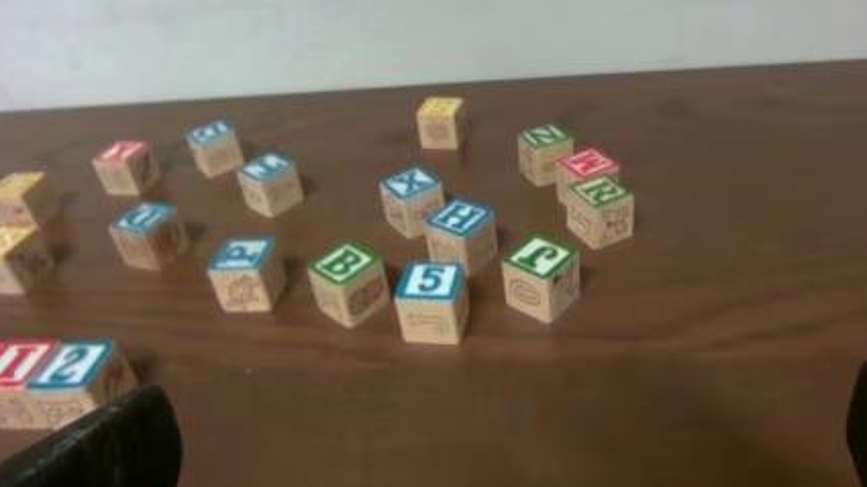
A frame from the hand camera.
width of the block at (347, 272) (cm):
4.1
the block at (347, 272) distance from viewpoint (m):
0.347
